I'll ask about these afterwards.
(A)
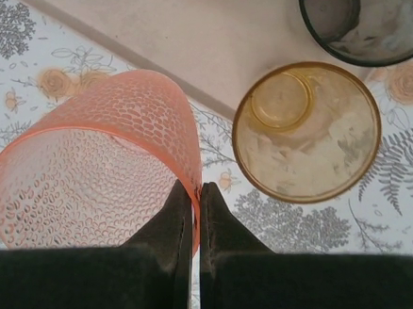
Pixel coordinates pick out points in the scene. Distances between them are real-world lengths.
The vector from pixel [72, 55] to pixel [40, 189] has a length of 9.1 in.
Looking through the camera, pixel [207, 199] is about 4.7 in away.
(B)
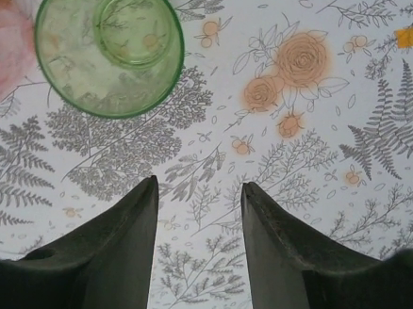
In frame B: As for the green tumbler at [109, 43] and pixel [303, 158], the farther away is pixel [303, 158].
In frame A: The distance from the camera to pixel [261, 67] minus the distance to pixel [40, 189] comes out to 7.1 in.
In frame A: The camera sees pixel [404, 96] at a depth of 13.2 in.
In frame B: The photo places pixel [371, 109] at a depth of 12.4 in.
